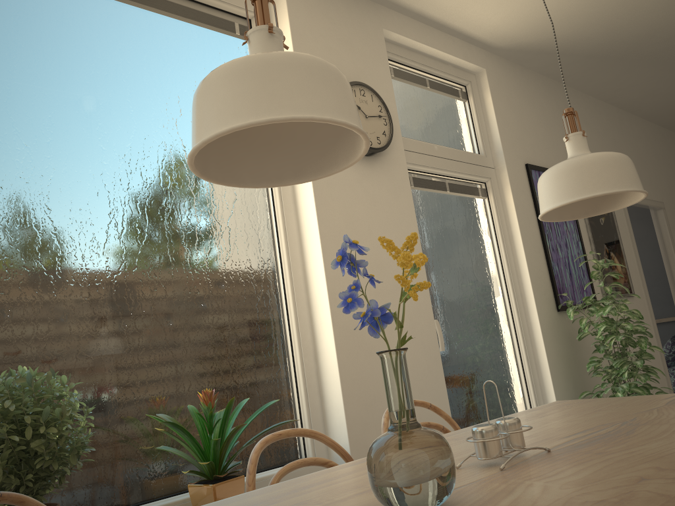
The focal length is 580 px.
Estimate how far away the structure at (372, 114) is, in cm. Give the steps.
Edges: (359, 81), (375, 153)
Physical size ≈ 36.3 cm
Size in pixels = sqrt((375 - 359)^2 + (153 - 81)^2) = 74 px
Depth = focal length * physical size / size in pixels = 580 * 36.3 / 74 = 284.5 cm
